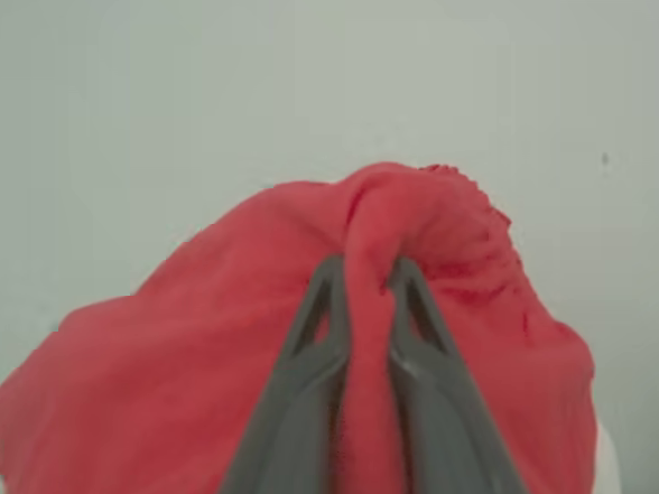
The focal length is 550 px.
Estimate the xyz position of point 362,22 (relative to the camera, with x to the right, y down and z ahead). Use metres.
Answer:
(0.025, -0.163, 0.395)

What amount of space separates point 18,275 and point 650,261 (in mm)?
538

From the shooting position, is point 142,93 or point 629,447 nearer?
point 142,93

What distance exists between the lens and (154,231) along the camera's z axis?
1.498 ft

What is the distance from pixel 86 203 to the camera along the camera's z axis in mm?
454

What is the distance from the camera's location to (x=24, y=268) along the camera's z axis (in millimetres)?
476

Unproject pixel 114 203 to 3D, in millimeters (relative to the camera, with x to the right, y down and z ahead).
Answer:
(-176, -36, 452)

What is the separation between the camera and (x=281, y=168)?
43.3 cm

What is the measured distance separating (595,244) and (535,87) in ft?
0.45

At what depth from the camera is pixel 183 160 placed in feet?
1.44

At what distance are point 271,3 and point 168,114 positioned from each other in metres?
0.12

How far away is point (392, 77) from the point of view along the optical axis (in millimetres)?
406

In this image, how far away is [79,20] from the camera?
41.0cm

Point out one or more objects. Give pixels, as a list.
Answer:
- garment [131,436]

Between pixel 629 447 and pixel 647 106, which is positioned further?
pixel 629 447

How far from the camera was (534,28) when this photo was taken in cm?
38.7

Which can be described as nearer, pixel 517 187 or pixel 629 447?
pixel 517 187

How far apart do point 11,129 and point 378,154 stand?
0.29 metres
